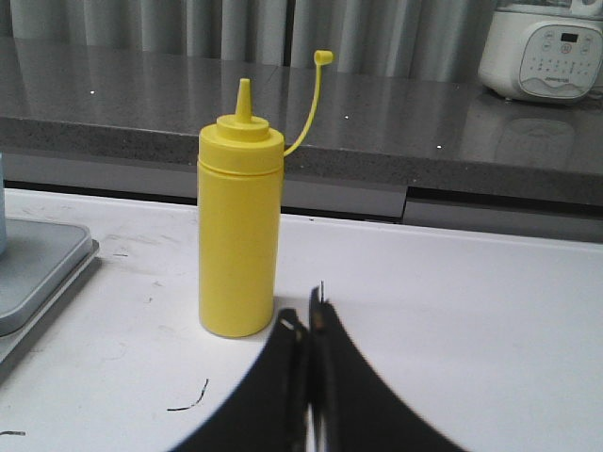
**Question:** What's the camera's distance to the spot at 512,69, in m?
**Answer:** It's about 0.924m away.

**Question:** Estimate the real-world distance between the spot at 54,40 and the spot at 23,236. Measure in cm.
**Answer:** I'd say 91.3cm.

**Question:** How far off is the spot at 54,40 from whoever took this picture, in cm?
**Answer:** It's about 113.8cm away.

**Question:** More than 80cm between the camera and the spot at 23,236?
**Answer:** No

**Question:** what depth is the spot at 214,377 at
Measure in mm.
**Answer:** Estimated at 343mm.

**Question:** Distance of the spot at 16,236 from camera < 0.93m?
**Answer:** Yes

